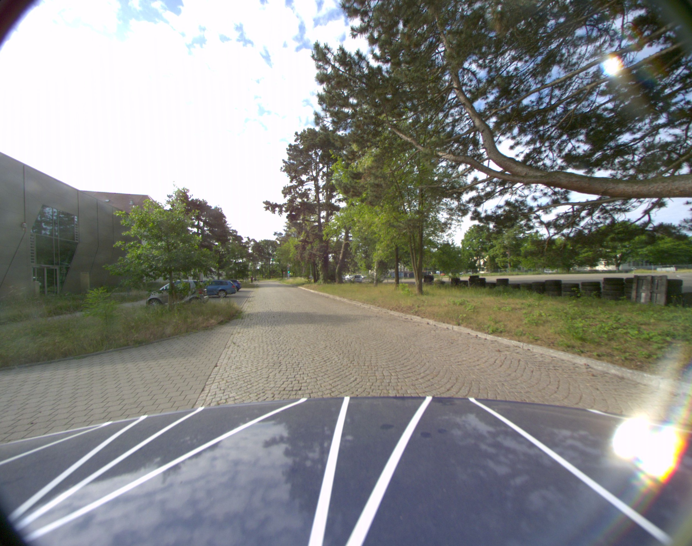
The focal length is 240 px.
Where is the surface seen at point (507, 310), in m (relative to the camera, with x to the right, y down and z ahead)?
(5.65, 1.22, 8.56)

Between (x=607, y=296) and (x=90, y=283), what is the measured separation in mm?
31821

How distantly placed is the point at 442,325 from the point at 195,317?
854 cm

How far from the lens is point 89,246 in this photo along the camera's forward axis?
23.9 m

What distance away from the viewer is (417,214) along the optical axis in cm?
1002

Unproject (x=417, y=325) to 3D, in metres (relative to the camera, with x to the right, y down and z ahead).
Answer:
(2.38, 1.68, 8.21)

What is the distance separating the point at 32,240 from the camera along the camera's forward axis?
1807cm

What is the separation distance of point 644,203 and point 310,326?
886 cm

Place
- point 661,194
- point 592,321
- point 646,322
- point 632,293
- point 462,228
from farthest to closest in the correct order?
1. point 462,228
2. point 632,293
3. point 592,321
4. point 646,322
5. point 661,194

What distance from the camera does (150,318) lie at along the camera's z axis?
27.0 feet

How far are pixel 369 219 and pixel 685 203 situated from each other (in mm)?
10705

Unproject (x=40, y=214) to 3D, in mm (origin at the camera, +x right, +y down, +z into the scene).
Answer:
(-23647, -4707, 18699)

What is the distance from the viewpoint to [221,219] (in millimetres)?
46064

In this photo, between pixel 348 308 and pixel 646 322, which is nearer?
pixel 646 322

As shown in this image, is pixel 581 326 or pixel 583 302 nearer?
pixel 581 326

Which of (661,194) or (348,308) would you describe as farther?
(348,308)

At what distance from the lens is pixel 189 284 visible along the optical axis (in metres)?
13.1

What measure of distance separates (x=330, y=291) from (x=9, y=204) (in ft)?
74.7

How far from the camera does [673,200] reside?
5.06 metres

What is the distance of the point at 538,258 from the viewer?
35.6 feet

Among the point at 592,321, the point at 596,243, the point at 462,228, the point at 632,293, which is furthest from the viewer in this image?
the point at 462,228

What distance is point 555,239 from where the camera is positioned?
9.26 m

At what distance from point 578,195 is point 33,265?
103 ft
